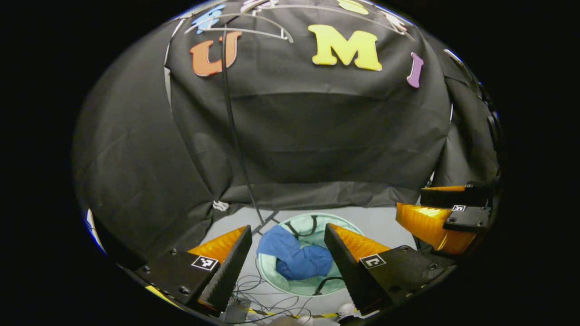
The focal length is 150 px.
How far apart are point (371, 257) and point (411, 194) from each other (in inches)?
47.51

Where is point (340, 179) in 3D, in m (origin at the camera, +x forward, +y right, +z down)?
(0.834, 0.305, 0.093)

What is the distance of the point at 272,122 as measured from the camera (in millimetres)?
622

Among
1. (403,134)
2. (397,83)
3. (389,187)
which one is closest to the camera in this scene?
(397,83)

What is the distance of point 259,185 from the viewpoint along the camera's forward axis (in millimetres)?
895

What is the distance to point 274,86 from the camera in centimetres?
52.1

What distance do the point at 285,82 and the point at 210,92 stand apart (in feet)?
1.254

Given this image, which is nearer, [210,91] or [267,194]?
[210,91]

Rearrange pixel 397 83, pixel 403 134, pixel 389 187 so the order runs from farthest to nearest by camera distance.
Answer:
pixel 389 187, pixel 403 134, pixel 397 83

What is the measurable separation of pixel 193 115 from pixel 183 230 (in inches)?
36.39

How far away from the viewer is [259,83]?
51.6 cm

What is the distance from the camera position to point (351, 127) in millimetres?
619

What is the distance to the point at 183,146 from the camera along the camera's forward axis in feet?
2.272

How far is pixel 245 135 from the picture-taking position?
0.668 m

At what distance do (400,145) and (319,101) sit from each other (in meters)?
0.565

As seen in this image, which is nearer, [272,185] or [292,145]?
[292,145]

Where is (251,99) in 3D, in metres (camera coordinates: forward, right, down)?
(0.559, -0.167, -0.329)

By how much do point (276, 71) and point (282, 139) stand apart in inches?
14.07

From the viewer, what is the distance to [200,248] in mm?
91

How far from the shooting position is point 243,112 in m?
0.596

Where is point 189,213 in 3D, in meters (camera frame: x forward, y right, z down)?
(0.823, -0.738, 0.392)

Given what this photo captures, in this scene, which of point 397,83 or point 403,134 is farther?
point 403,134

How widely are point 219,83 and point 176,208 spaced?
0.899 meters
